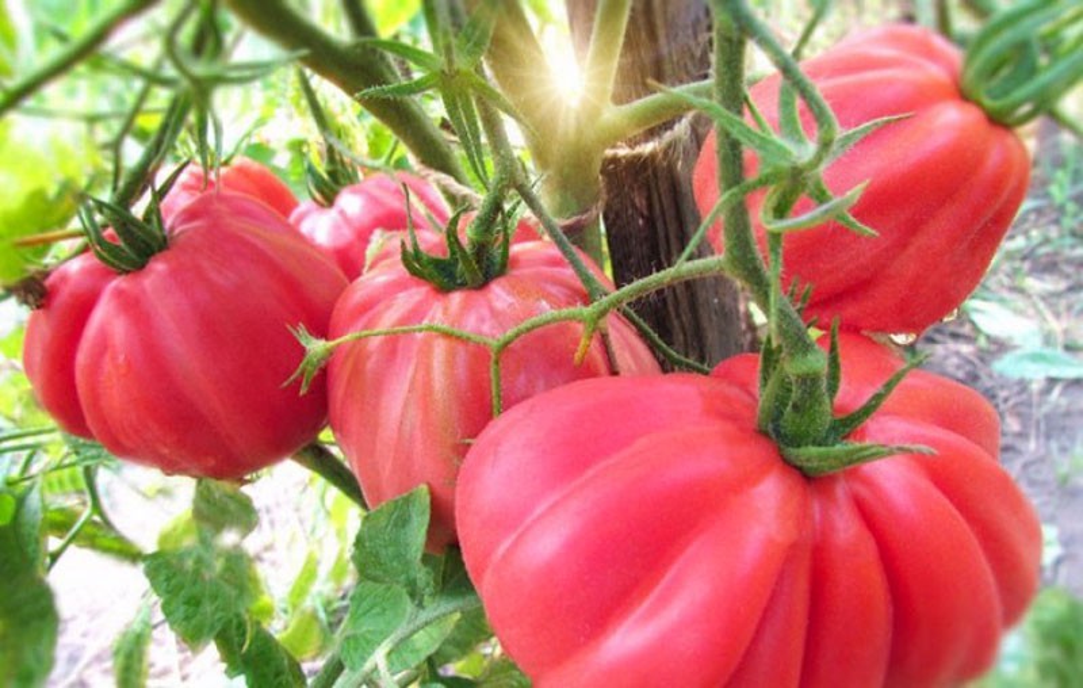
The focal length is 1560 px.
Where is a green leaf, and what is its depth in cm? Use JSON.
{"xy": [201, 588], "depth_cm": 46.1}
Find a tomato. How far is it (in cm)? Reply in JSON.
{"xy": [904, 178], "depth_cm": 38.6}
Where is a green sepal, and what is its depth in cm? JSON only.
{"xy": [844, 455], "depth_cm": 34.3}
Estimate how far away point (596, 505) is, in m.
0.35
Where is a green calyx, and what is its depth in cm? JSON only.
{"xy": [815, 420], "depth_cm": 35.3}
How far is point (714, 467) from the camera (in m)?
0.35
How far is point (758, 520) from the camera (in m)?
0.35
